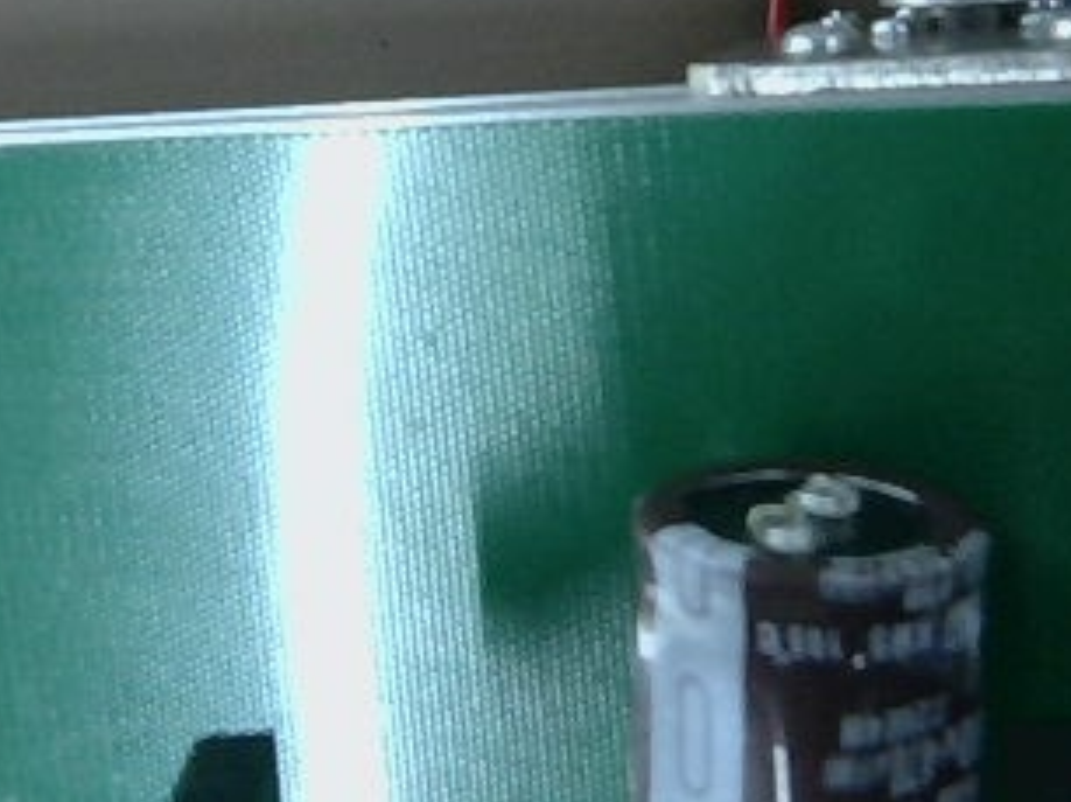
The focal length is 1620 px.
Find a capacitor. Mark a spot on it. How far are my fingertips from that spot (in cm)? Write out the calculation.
Where the fingertips would meet: pixel (634, 797), depth ≈ 16.0 cm
Capacitor: pixel (810, 758), depth ≈ 13.0 cm
Ahead = object depth − fingertip depth = 13.0 − 16.0 = -3.0 cm
Right of the fingertips ≈ 1.2 cm
Down from the fingertips ≈ -1.4 cm
Total distance = √(ahead² + right² + down²) = √((-3.0)² + 1.2² + (-1.4)²) = 3.5 cm
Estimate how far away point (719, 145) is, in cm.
15.6
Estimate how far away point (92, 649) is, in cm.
18.6
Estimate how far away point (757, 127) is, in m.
0.15
